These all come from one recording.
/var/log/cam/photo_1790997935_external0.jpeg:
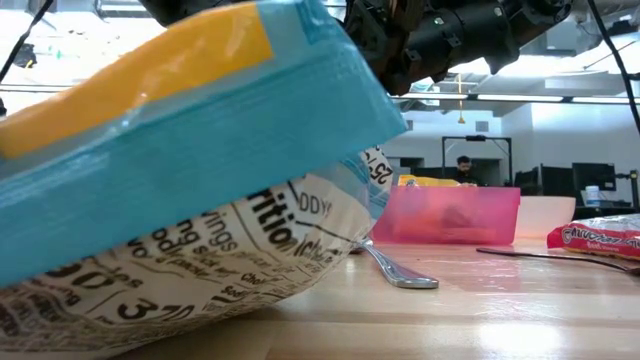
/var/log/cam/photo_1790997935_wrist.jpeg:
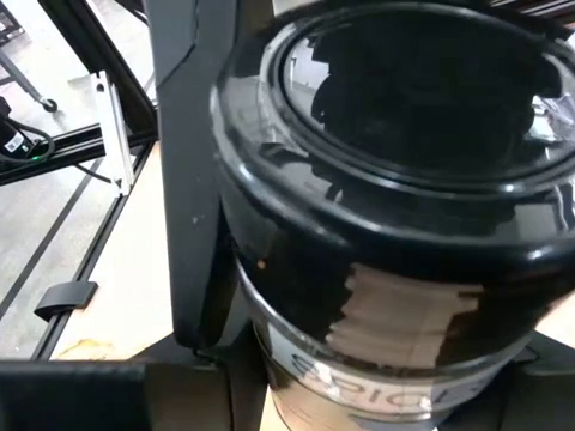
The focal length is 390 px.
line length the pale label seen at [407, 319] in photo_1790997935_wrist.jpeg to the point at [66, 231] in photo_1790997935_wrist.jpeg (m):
2.38
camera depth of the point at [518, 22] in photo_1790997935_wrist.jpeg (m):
0.05
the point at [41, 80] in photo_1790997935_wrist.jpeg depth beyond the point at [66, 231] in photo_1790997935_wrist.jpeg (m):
1.57
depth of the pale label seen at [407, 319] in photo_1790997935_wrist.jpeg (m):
0.04
